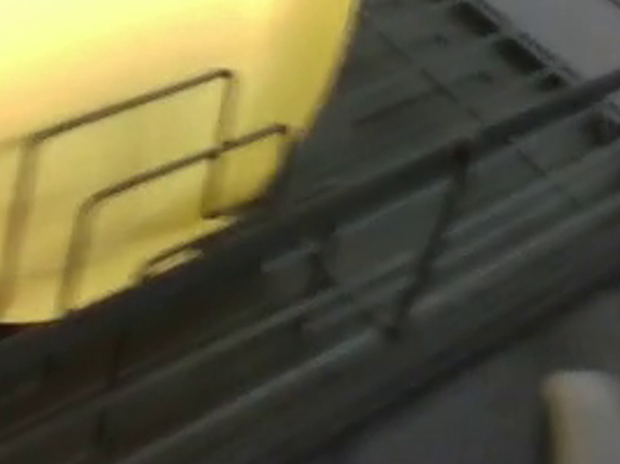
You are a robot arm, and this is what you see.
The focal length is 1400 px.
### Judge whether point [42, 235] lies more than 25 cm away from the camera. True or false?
true

